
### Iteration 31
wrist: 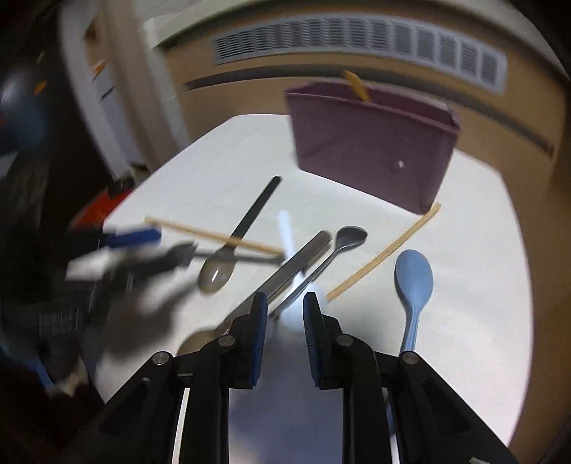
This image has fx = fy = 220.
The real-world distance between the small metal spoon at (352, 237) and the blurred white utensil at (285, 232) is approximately 0.06 metres.
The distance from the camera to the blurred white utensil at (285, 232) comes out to 0.21 metres.
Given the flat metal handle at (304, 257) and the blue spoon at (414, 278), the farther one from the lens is the flat metal handle.

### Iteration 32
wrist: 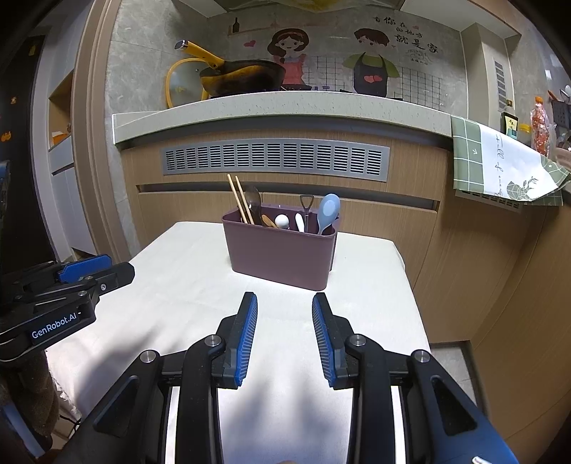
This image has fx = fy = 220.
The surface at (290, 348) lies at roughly 0.26 metres from the camera.
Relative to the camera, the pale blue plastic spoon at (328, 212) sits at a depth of 0.34 metres.
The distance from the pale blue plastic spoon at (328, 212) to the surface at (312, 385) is 0.25 metres.
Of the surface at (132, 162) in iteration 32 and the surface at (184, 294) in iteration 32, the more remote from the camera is the surface at (132, 162) in iteration 32.
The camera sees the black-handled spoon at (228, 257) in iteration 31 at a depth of 0.20 metres.
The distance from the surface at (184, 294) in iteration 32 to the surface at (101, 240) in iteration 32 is 0.53 metres.
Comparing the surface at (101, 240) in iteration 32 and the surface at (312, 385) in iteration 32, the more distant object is the surface at (101, 240) in iteration 32.
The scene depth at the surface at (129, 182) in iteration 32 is 0.59 metres.
